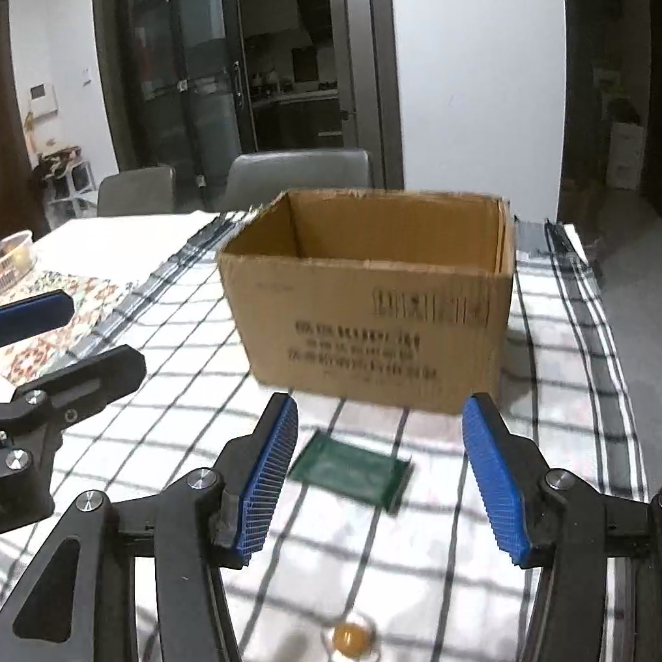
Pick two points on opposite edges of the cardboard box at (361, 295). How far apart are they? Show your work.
True size: about 20.3 cm
Edges: (350, 397), (374, 190)
Size in the image = sqrt((374 - 350)^2 + (397 - 190)^2) = 208 px
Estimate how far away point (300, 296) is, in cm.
30.2
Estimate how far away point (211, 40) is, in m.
1.416
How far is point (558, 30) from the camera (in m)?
1.030
